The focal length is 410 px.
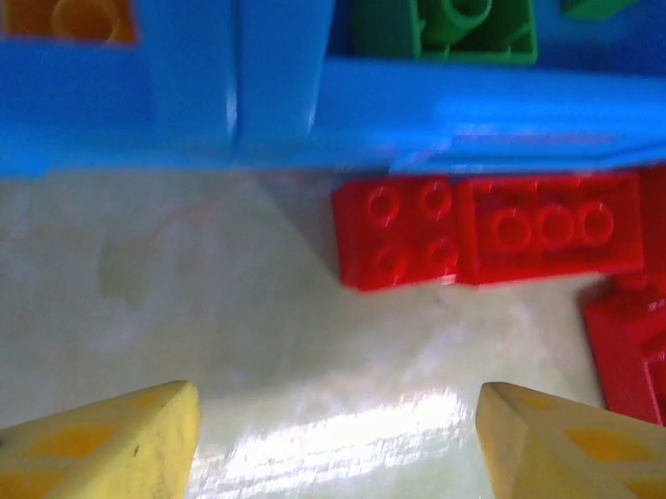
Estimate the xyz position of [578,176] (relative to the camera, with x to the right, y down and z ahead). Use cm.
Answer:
(7.7, -2.3, 12.7)

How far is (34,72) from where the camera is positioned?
0.060 meters

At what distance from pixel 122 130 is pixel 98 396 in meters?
0.085

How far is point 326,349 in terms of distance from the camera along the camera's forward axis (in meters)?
0.131

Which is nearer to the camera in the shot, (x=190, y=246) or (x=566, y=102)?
(x=566, y=102)

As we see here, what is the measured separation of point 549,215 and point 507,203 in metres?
0.016

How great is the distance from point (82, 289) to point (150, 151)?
0.211 feet

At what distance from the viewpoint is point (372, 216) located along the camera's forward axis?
0.111m

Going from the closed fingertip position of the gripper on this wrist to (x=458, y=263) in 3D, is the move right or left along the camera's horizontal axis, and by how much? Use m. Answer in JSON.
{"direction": "right", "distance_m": 0.035}

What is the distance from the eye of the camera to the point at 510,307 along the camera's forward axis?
0.148 metres

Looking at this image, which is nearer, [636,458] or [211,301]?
[636,458]

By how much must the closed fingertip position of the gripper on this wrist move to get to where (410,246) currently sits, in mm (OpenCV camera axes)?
(21, -30, 19)

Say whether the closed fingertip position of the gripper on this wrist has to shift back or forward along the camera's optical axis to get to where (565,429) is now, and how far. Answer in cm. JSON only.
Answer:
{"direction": "back", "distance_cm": 2.7}

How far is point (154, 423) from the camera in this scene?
0.240ft

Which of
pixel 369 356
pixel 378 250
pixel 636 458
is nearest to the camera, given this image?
pixel 636 458

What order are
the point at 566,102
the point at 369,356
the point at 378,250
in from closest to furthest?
the point at 566,102
the point at 378,250
the point at 369,356

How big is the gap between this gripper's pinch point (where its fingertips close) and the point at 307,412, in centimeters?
4.2

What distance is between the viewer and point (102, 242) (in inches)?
4.48

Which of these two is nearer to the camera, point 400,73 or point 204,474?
point 400,73

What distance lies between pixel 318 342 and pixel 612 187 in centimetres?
10.7

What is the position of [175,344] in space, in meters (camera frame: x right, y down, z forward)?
(-0.046, 0.028, 0.119)

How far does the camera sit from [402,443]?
0.452 ft

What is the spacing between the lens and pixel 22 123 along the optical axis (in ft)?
0.198

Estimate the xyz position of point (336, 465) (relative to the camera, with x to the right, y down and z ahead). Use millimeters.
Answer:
(1, 70, 132)

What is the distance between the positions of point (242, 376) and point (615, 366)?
0.133m

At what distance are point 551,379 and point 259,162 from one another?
0.449ft

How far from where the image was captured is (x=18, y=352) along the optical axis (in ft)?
0.357
